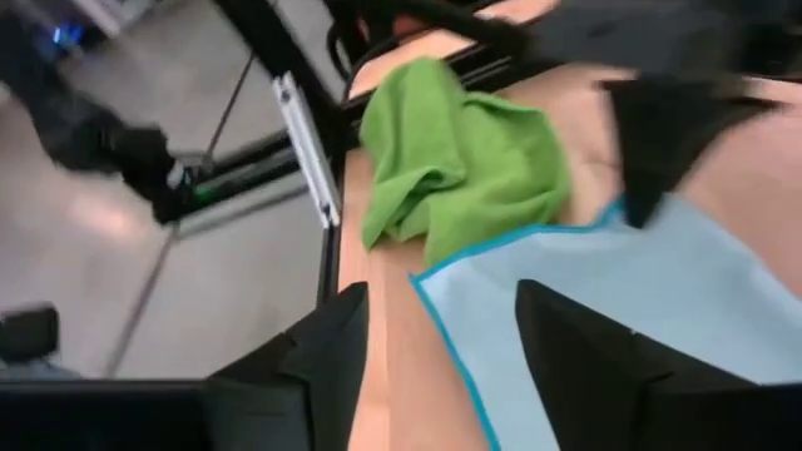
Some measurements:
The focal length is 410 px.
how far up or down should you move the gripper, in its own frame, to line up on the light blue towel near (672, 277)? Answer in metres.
Down 0.055 metres
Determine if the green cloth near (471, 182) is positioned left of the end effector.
Nope
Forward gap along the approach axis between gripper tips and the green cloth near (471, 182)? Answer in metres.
0.206 metres
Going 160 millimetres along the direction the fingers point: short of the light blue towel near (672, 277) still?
Nope
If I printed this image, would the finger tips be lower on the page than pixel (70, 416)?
Nope
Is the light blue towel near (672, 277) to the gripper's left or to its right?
Right
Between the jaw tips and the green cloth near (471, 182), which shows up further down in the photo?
The jaw tips
